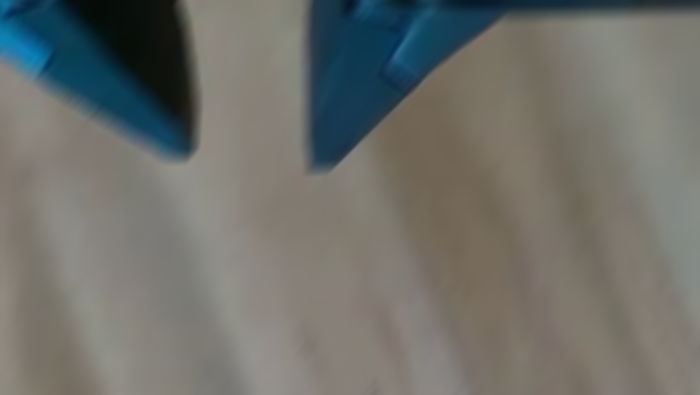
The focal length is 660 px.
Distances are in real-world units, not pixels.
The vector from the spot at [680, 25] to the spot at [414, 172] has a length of 8.1 centimetres.
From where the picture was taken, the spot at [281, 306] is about 19.1 centimetres away.
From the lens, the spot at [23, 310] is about 20.0 centimetres away.
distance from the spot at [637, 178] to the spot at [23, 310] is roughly 18.6 centimetres
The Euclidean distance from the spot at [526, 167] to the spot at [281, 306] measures 7.9 centimetres.
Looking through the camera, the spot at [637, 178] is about 18.5 centimetres away.
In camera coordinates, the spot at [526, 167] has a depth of 18.9 centimetres.
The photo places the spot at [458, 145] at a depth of 19.2 centimetres.
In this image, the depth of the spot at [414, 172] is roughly 19.2 centimetres.
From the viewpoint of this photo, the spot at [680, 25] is 18.9 centimetres away.
